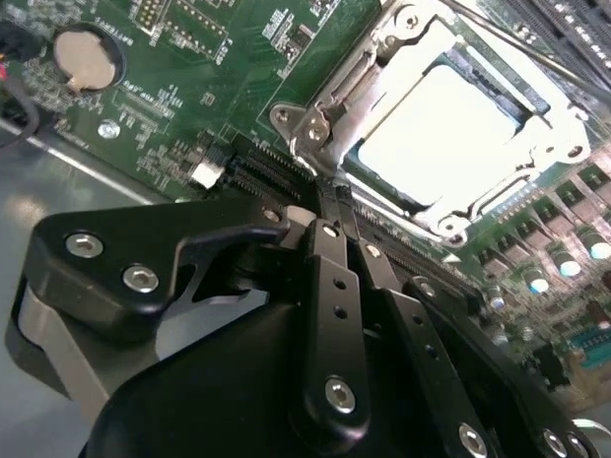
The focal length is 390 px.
[request] Estimate, in the real 3D scene, the distance from the green circuit board @ <214, 60> to the pale silvery square cpu @ <441, 129>.
A) 1 inch
B) 7 inches
C) 2 inches
D) 3 inches
[reply] D
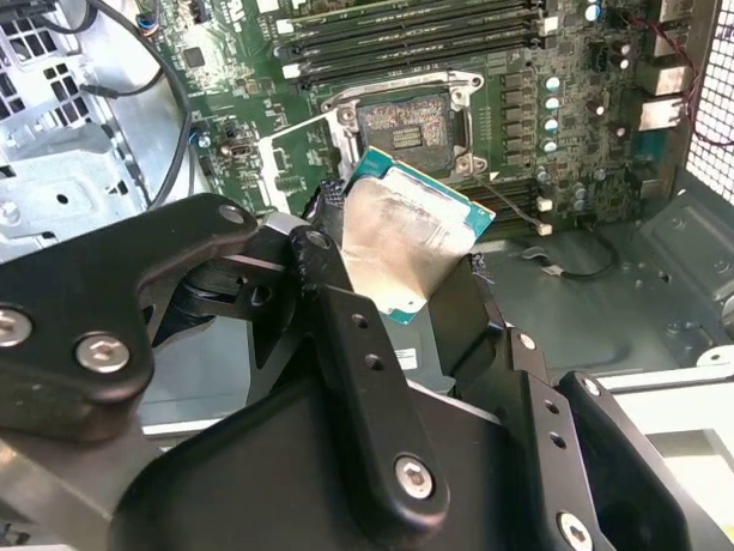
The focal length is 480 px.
[request] Estimate, in the real 3D scene, the distance from the spot at <559, 255> to the spot at <367, 327>.
A) 3 inches
B) 1 inch
C) 11 inches
D) 5 inches
[reply] C
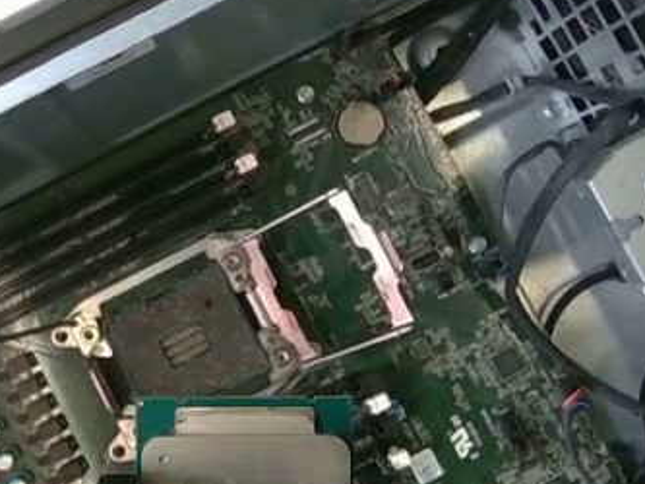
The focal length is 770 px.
[request] Estimate, in the real 3D scene, the distance from the spot at <316, 366> to the spot at <636, 109>.
A) 3 inches
B) 6 inches
[reply] B
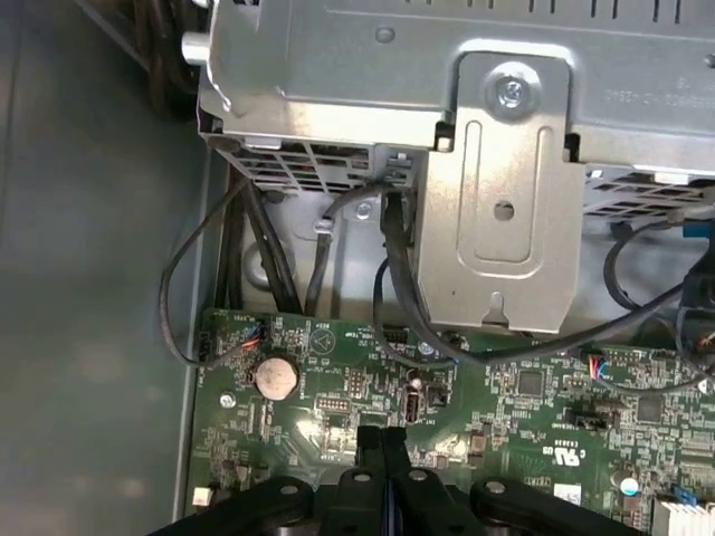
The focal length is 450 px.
[request] Estimate, in the real 3D scene, the distance from the grey metal drive cage @ <503, 169> to the green board @ <503, 396>.
A) 3 inches
B) 5 inches
C) 2 inches
D) 8 inches
[reply] B
